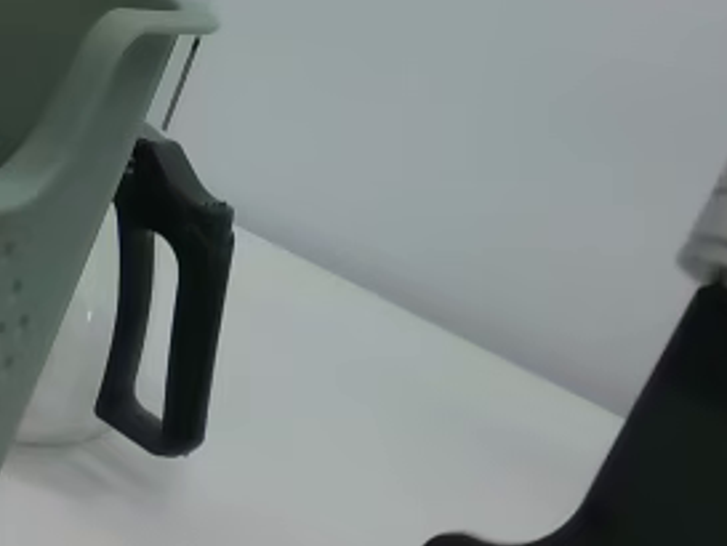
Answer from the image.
- From end to end, how long is the black handle?
1. 234 millimetres
2. 108 millimetres
- 2. 108 millimetres
